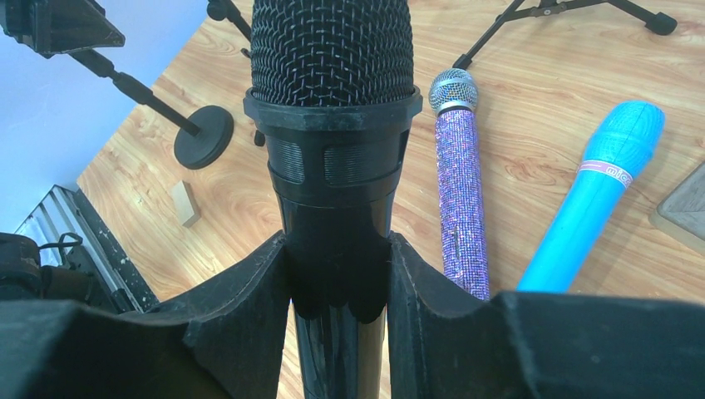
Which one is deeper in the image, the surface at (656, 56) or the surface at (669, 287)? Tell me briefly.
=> Looks like the surface at (656, 56).
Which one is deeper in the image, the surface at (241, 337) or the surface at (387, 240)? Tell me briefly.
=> Looks like the surface at (387, 240).
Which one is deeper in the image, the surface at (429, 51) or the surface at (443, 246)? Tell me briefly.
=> Looks like the surface at (429, 51).
